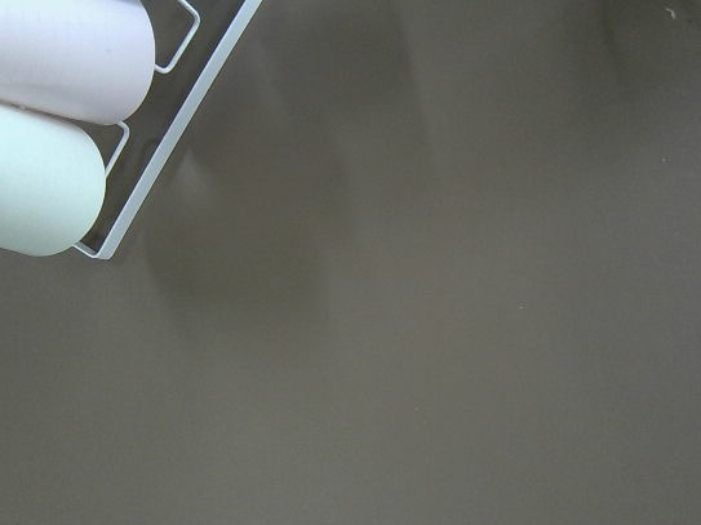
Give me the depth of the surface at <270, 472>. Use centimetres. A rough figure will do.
Approx. 37cm
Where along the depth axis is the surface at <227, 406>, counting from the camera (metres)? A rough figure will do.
Approx. 0.38m
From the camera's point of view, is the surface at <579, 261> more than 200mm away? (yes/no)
Yes
